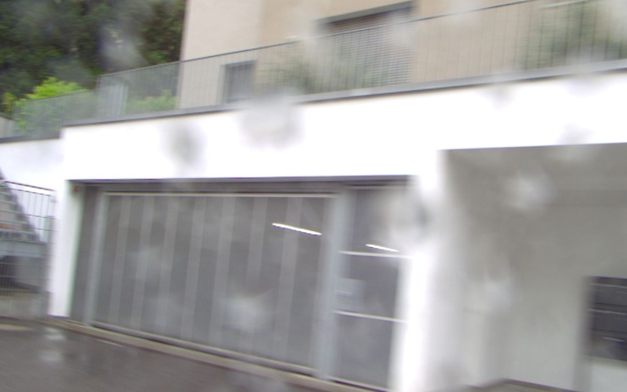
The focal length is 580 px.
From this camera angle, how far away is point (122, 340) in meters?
8.61

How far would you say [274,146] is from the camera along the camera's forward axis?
24.6 feet

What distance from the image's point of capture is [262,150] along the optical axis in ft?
25.0

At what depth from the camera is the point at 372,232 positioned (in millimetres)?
6705

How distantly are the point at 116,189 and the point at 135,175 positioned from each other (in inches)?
35.4

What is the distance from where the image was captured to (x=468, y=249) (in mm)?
6747

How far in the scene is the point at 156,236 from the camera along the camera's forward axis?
9.07m

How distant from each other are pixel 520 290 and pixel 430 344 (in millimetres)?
2588

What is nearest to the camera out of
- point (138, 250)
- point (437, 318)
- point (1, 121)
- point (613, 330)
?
point (437, 318)

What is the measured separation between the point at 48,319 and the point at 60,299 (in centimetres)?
37

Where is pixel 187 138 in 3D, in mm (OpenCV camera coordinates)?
(-1788, -774, 8543)

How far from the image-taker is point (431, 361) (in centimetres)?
599

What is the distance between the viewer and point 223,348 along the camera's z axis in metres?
7.84

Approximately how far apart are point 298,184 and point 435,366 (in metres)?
2.85

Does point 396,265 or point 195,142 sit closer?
point 396,265

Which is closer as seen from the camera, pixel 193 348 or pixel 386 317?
pixel 386 317

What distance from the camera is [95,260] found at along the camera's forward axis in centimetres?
993

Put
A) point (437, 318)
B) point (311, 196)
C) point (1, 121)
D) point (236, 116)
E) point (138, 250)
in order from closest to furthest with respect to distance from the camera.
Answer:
point (437, 318), point (236, 116), point (311, 196), point (138, 250), point (1, 121)

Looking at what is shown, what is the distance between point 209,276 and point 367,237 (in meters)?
2.62

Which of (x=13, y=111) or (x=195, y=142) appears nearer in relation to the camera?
(x=195, y=142)

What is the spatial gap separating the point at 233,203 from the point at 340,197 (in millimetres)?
1762

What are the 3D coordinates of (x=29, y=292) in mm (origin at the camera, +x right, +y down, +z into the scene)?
(-5395, 1786, 11228)

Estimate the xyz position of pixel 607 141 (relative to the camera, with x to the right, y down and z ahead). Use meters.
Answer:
(2.63, -0.47, 5.11)
